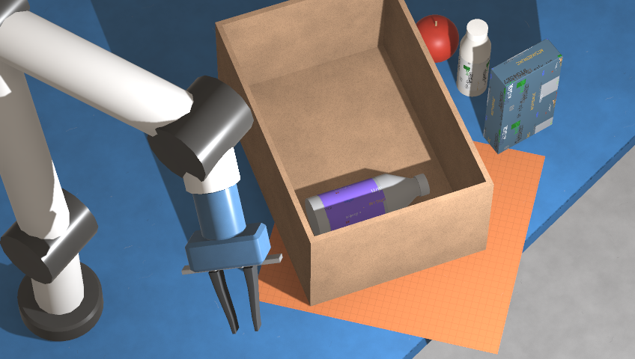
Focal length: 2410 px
the box @ column 522, row 96 camera range: 11 feet
the bottle @ column 474, row 59 distance from viewpoint: 11 feet
camera-to-point column 505, row 101 distance: 11 feet
point column 589, row 140 depth from viewpoint: 11 feet
point column 458, row 316 camera distance: 11 feet
range to point column 341, row 246: 10 feet
distance camera to point column 512, row 114: 11 feet
